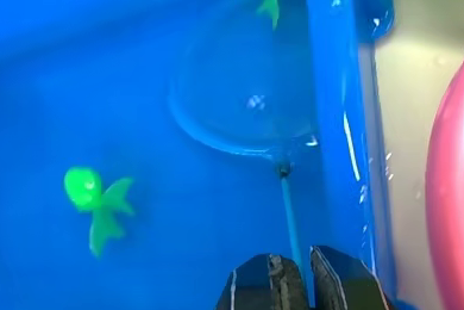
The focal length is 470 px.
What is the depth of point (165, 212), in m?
0.183
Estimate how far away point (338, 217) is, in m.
0.103
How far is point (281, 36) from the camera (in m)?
0.166
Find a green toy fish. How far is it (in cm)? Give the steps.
Pixel: (83, 186)
Edge pixels: (92, 169), (121, 236)
Size in the image = √((121 − 92)² + (236 − 169)²) = 73 px
True size ≈ 3.0 cm
Depth = focal length × true size / size in the image = 470 × 3.0 / 73 = 19.3 cm
